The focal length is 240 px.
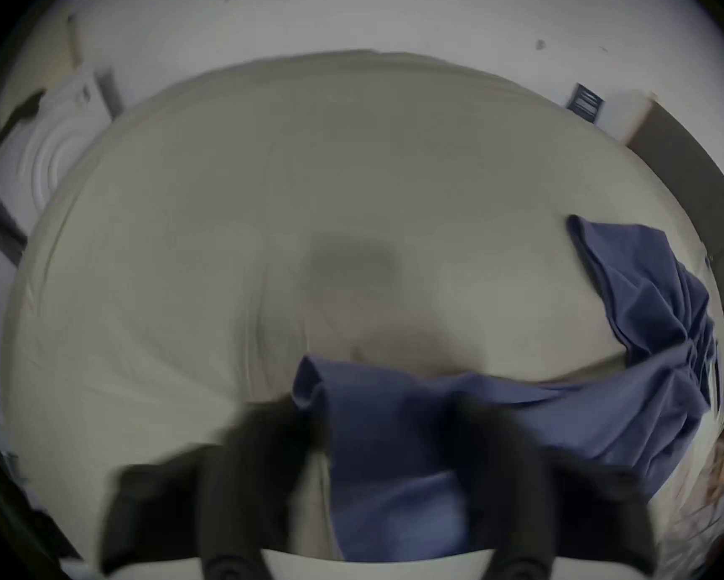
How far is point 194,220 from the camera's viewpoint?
15.4 centimetres

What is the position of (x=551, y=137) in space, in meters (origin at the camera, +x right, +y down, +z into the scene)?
(0.257, -0.212, 0.212)

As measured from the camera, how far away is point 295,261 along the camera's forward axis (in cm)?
13.0

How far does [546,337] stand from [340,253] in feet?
0.412

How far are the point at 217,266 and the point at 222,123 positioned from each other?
270 millimetres

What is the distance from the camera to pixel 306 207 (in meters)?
0.149

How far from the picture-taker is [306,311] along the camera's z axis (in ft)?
0.385

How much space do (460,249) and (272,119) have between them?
264 millimetres

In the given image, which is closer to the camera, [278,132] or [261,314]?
[261,314]

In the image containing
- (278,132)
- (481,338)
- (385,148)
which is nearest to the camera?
(481,338)

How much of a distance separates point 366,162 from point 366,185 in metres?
0.029

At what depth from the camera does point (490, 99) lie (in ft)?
0.860

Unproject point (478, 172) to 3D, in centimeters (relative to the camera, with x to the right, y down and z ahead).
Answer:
(9.3, -9.6, 16.3)

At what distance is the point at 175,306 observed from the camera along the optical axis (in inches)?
4.82

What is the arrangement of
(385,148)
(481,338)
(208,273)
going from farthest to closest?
(385,148) > (208,273) > (481,338)

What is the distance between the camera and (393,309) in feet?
0.380

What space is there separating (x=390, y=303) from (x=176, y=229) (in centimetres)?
17.8

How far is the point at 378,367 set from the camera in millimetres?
103

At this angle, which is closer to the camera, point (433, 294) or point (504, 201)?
point (433, 294)

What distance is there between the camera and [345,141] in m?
0.186

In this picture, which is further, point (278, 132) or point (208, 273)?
point (278, 132)

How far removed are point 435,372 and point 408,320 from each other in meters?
0.028

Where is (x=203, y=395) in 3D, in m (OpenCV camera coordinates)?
(-0.084, 0.054, 0.100)
